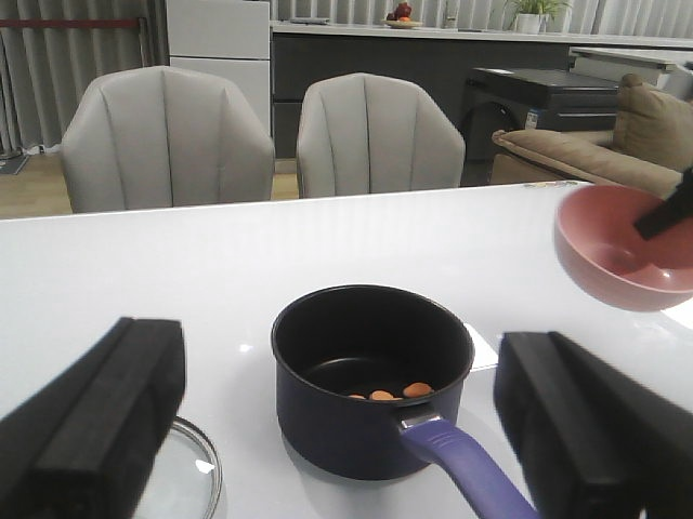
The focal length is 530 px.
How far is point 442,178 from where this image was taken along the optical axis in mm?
1466

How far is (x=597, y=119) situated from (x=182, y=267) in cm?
188.1

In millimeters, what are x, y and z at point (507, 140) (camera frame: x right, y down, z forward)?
(582, -348, 1940)

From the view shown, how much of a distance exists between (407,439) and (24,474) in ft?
1.011

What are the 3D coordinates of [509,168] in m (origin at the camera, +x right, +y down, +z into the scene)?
(0.587, -0.244, 1.931)

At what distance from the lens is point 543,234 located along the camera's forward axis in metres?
0.904

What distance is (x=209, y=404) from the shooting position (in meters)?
0.481

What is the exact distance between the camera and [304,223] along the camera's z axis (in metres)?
0.886

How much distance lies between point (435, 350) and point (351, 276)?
0.826 ft

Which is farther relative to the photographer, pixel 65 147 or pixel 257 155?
pixel 257 155

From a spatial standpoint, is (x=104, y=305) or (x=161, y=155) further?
(x=161, y=155)

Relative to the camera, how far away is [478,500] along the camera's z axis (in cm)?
29.1

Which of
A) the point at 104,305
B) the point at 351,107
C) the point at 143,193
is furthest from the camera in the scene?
the point at 351,107

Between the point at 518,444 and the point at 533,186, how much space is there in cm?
111.3

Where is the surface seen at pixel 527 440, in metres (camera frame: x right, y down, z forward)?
(0.032, 0.036, 0.095)

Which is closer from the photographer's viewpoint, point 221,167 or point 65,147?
point 65,147

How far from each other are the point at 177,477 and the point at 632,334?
0.521 meters

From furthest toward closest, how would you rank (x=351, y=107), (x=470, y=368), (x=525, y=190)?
(x=351, y=107) → (x=525, y=190) → (x=470, y=368)

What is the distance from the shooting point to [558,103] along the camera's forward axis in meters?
2.025

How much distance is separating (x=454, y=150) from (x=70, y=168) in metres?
0.935

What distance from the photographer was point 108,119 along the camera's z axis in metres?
1.246

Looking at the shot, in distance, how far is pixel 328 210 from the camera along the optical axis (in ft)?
3.113

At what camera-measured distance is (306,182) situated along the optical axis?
52.56 inches
